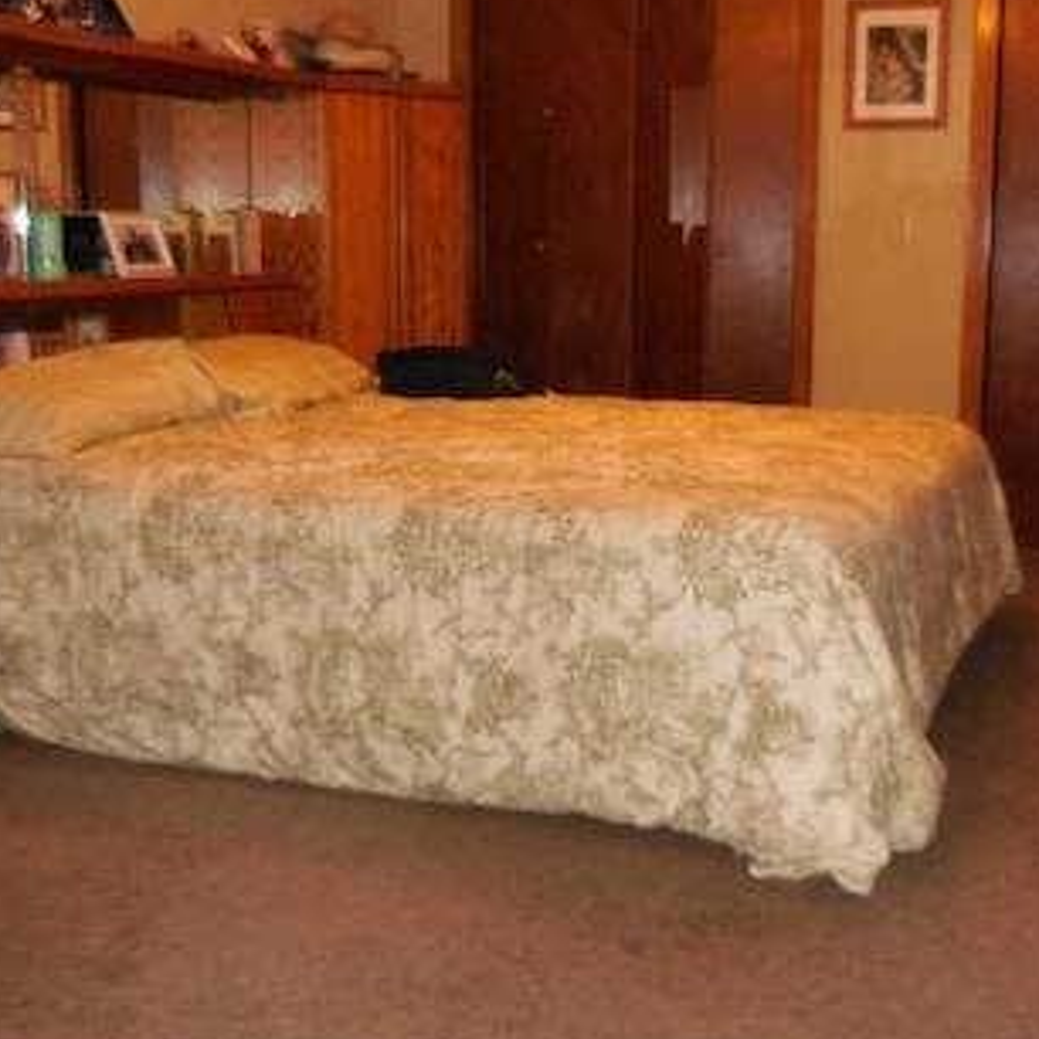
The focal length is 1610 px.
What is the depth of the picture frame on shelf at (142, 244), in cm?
459.0
